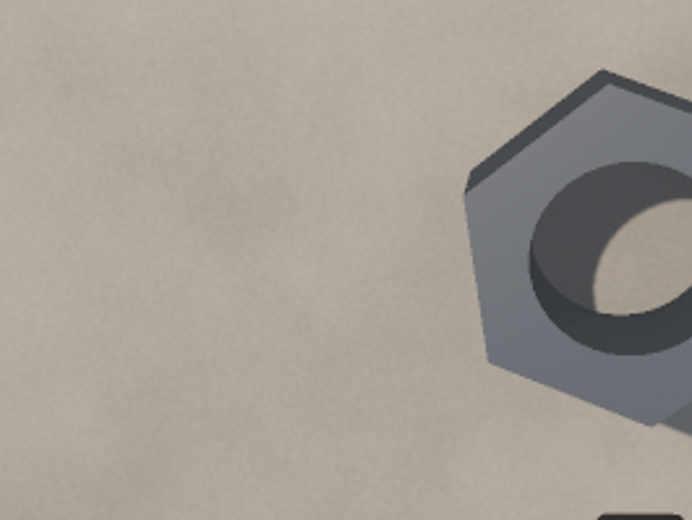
**Question:** Range to the spot at (476, 50)?
**Answer:** ~197 mm.

**Question:** What's the z-distance of the nut at (675, 333) from the camera?
**Answer:** ~187 mm.

**Question:** Checking: how far is the spot at (620, 226) from my camera right now?
**Answer:** ~200 mm.

**Question:** How far off is the spot at (588, 275) from whoever took this picture?
**Answer:** ~202 mm.

**Question:** Taking 270 mm as the threshold, is the spot at (19, 262) beyond it from the camera?
**Answer:** No.

